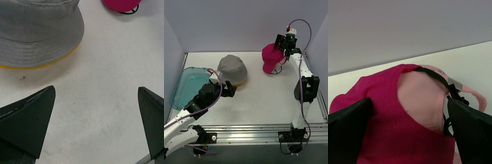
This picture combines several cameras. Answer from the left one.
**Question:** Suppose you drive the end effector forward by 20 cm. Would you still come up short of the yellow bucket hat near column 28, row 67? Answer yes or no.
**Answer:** no

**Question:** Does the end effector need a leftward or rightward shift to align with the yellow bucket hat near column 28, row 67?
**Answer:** left

